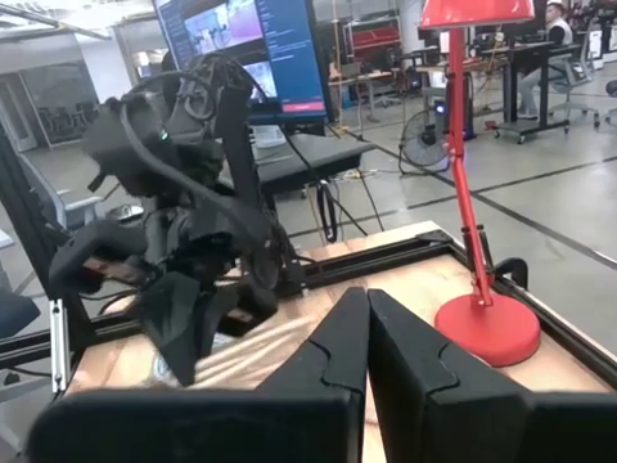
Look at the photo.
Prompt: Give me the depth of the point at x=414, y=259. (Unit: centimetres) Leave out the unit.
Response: 83.8

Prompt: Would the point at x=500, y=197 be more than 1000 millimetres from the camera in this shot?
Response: Yes.

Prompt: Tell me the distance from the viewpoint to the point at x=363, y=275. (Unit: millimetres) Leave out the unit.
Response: 823

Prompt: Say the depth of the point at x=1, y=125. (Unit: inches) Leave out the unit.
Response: 24.9

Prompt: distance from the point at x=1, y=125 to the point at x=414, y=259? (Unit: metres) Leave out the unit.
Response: 0.732

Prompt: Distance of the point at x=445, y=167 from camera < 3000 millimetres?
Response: No.

